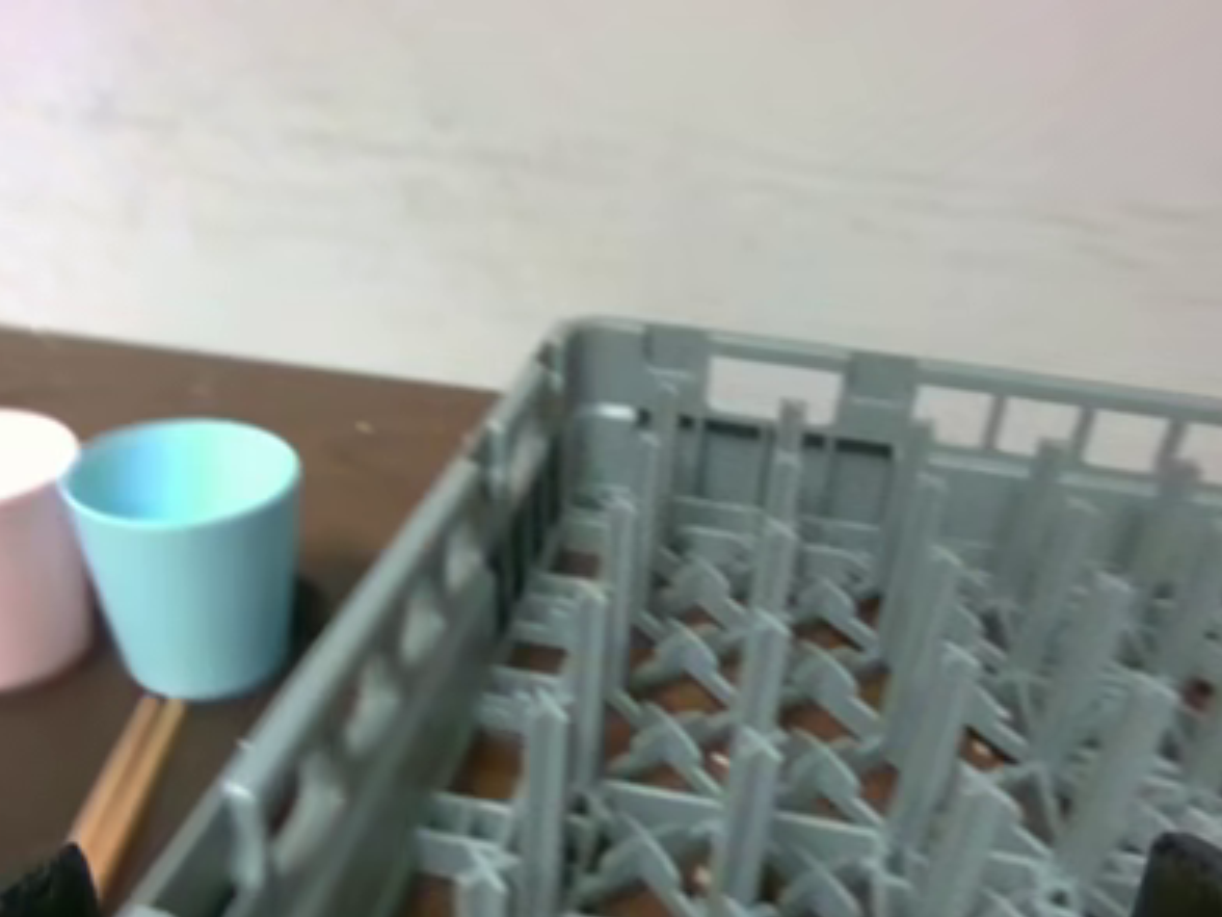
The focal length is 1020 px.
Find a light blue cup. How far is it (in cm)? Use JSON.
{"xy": [176, 485], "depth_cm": 37.7}
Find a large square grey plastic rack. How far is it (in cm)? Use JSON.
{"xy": [765, 703], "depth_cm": 36.1}
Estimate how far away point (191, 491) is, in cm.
38.0
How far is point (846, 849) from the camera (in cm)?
32.5
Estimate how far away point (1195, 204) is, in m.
0.523
